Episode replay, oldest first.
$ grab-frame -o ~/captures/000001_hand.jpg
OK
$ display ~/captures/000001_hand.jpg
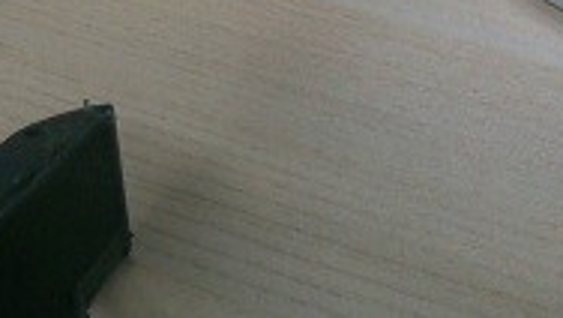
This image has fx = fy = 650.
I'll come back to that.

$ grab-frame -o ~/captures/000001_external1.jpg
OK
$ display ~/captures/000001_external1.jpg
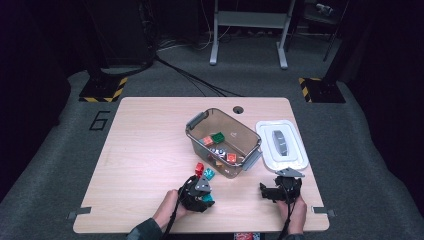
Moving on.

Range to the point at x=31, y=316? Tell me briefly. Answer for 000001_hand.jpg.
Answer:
The camera is 0.069 m from the point at x=31, y=316.
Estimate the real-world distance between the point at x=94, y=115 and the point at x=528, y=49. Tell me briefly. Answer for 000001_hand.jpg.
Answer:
Looks like 0.070 m.
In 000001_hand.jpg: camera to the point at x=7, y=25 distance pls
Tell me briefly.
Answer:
Roughly 0.121 m.
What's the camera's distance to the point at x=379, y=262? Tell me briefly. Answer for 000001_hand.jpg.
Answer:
Estimated at 0.097 m.
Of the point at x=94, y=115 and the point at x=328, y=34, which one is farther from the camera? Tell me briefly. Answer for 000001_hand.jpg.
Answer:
I'd go with the point at x=328, y=34.
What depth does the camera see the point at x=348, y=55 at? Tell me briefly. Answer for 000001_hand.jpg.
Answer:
Roughly 0.110 m.
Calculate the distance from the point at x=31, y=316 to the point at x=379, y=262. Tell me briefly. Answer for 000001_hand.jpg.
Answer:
approx 0.047 m
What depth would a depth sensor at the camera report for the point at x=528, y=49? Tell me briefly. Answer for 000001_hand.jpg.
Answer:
Somewhere near 0.106 m.
